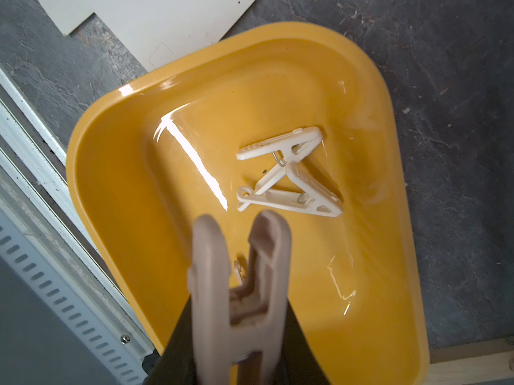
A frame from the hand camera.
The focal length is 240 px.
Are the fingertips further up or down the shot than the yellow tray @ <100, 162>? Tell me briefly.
In the shot, the fingertips appear further down.
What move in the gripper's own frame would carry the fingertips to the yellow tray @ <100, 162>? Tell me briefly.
It's 0.08 meters to the left, 0.02 meters up and 0.06 meters forward.
